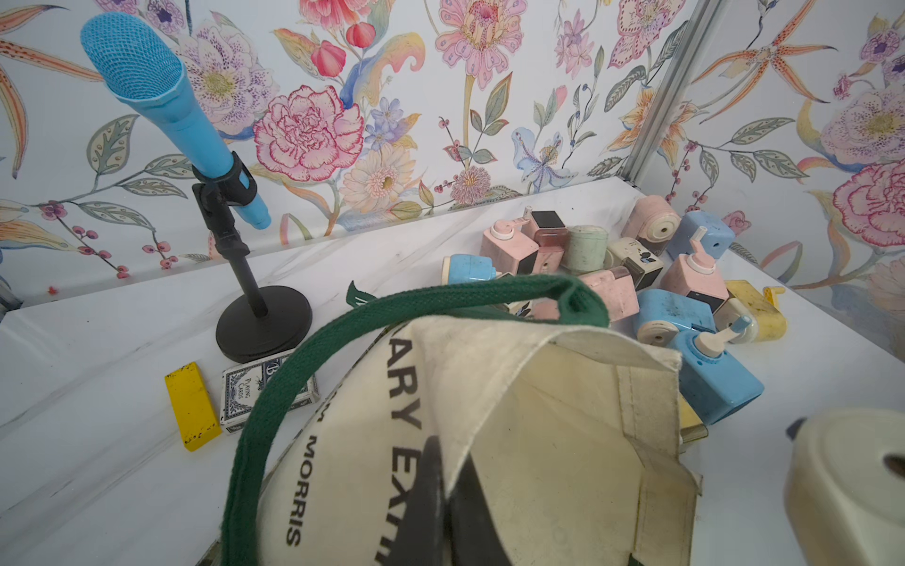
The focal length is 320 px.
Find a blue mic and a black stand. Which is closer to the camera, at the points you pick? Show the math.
Blue mic: pixel (143, 71), depth ≈ 20.9 cm
Black stand: pixel (265, 323), depth ≈ 39.6 cm
Depths: 20.9 < 39.6
Closer to the camera: blue mic
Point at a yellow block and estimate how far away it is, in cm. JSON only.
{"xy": [199, 425], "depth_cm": 31.7}
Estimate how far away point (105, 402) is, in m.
0.338
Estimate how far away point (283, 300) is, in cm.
42.4
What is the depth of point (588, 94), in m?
0.630
